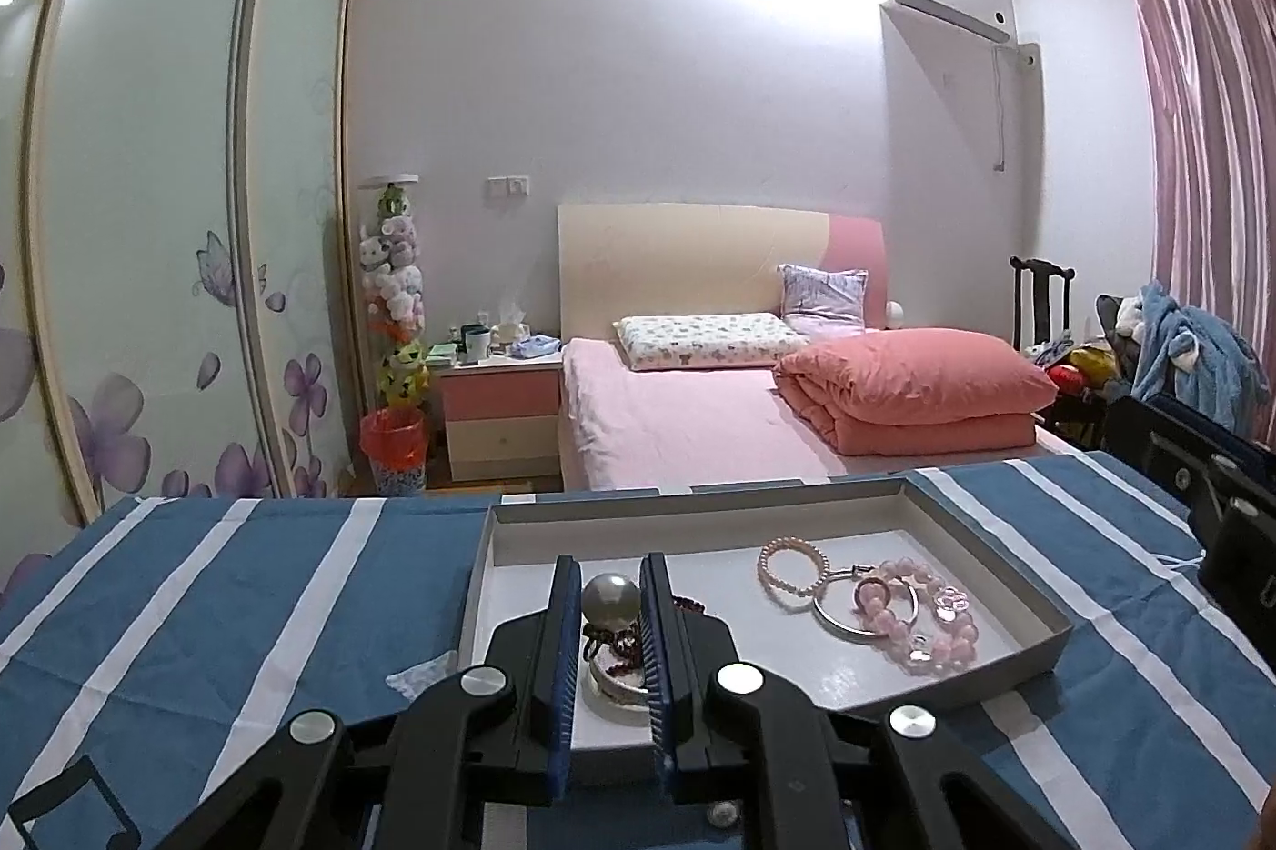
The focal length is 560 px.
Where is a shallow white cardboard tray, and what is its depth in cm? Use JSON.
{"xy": [710, 536], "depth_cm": 38.1}
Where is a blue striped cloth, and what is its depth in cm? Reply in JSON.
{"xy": [180, 630], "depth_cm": 26.5}
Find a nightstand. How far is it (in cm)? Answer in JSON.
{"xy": [498, 405], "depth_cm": 198.6}
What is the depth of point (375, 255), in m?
1.871
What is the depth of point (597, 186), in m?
2.096
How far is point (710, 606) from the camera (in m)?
0.319
